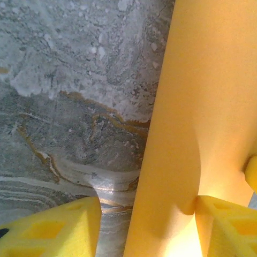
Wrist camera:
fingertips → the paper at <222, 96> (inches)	2.3
